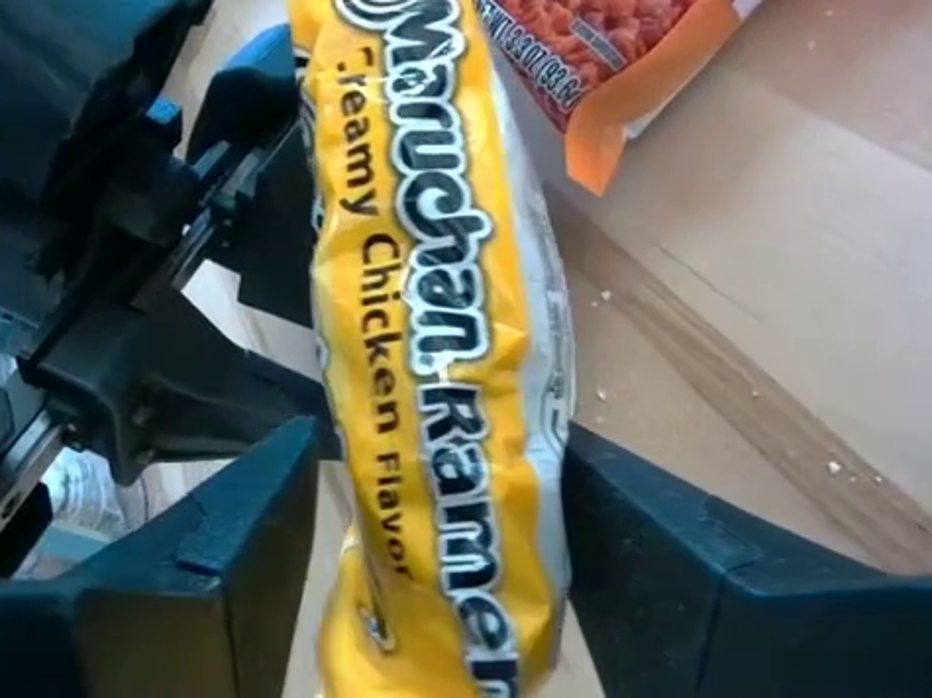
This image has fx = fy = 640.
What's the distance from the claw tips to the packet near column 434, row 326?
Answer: 33 millimetres
